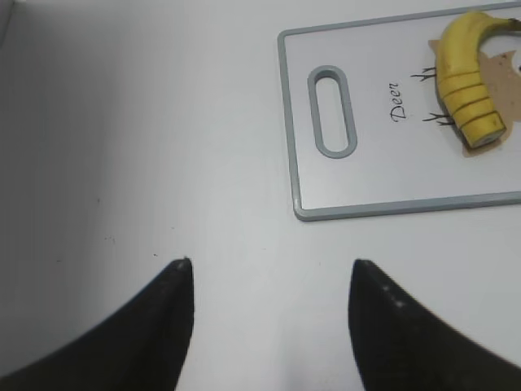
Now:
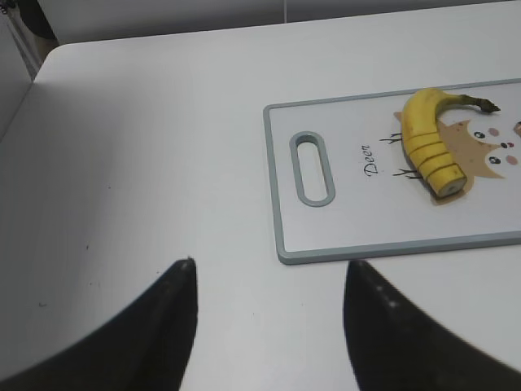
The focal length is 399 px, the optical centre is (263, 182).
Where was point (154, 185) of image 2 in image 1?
[161, 130]
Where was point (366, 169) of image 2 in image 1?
[393, 113]
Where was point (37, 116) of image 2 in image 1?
[27, 44]
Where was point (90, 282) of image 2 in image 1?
[104, 237]
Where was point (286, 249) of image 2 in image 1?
[303, 206]
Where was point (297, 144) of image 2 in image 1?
[316, 81]
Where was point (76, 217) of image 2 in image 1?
[82, 167]
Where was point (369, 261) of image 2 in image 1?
[389, 218]
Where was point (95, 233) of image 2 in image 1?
[104, 184]
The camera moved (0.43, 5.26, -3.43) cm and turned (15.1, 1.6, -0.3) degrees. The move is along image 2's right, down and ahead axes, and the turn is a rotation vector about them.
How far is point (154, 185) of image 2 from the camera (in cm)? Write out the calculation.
Same point in image 1: (161, 130)
Lens distortion: small
Corrected for the turn = (161, 130) rotated by (-15.1, -1.6, 0.3) degrees = (149, 235)
Shift in y = 235 - 185 = 50 px
Pixels from centre = 235 - 182 = 53 px
Depth = (focal length · move down - pixels from centre · move ahead) / shift = (399 · 5.26 - 53 · (-3.43)) / 50 = (2098.74 - (-181.79)) / 50 = 2280.53 / 50 = 45.6 cm
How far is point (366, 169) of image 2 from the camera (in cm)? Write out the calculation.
Same point in image 1: (393, 113)
Lens distortion: small
Corrected for the turn = (393, 113) rotated by (-15.1, -1.6, 0.3) degrees = (380, 220)
Shift in y = 220 - 169 = 51 px
Pixels from centre = 220 - 182 = 38 px
Depth = (focal length · move down - pixels from centre · move ahead) / shift = (399 · 5.26 - 38 · (-3.43)) / 51 = (2098.74 - (-130.34)) / 51 = 2229.08 / 51 = 43.7 cm
